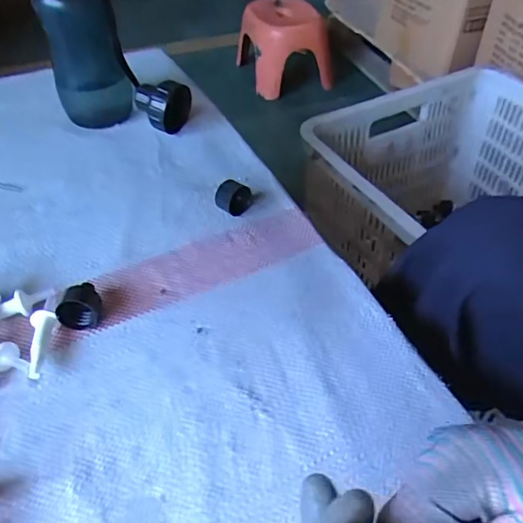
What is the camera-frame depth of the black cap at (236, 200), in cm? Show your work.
Edge pixels: (217, 188), (250, 205)
Real size parallel to the image plane ≈ 3.6 cm
Size in pixels = √((250 − 217)² + (205 − 188)²) = 37 px
Focal length ≈ 520 px
Depth = focal length × real size ÷ size in pixels = 520 × 3.6 ÷ 37 = 50.6 cm
